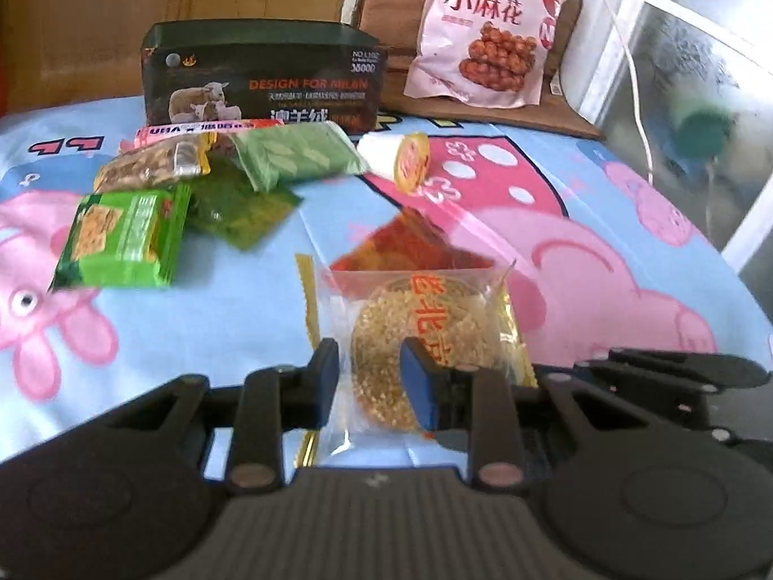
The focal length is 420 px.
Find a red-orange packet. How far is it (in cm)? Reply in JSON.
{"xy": [406, 247], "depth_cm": 24.9}
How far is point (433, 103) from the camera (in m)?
0.458
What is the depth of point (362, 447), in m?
0.153
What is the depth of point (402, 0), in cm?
45.2
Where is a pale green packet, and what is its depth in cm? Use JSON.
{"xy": [298, 151], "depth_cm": 29.1}
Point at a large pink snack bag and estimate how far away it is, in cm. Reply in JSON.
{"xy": [490, 33], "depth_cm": 42.3}
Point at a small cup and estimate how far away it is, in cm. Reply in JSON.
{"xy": [403, 154], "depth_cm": 29.1}
